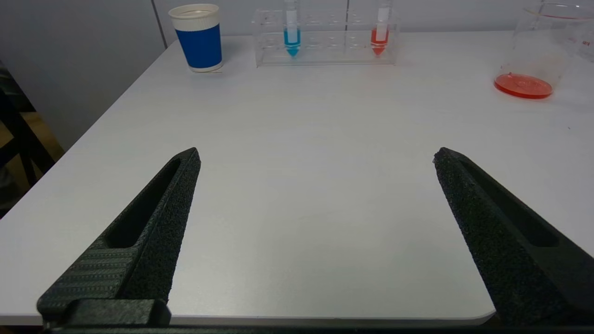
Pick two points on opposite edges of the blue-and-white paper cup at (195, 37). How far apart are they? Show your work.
Physical size ≈ 6.4 cm
Opposite edges: (179, 39), (219, 36)
Size in pixels = √((219 − 179)² + (39 − 36)²) = 40 px
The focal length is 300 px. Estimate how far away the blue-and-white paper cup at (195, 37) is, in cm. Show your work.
Distance = focal length × physical size / size in pixels = 300 × 6.4 / 40 = 48.0 cm
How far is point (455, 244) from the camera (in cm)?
24.0
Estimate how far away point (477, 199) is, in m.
0.093
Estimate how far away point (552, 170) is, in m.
0.304
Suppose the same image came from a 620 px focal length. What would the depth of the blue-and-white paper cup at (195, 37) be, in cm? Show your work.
Distance = focal length × physical size / size in pixels = 620 × 6.4 / 40 = 99.2 cm
